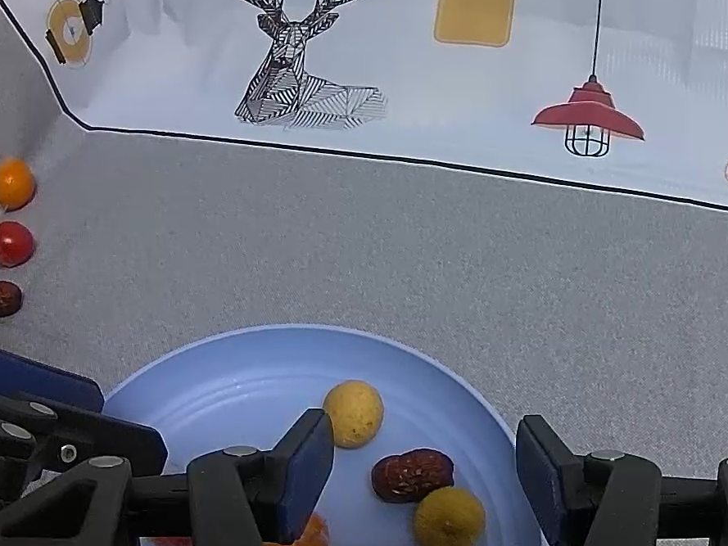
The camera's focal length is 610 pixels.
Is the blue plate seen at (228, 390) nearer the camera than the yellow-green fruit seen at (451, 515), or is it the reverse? the yellow-green fruit
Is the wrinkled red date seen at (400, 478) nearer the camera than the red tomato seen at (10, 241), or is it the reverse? the wrinkled red date
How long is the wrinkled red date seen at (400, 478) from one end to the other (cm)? 3.2 centimetres
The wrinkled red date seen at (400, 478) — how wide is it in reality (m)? 0.020 metres
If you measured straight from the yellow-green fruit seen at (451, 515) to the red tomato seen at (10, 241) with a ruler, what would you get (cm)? 32.3 centimetres
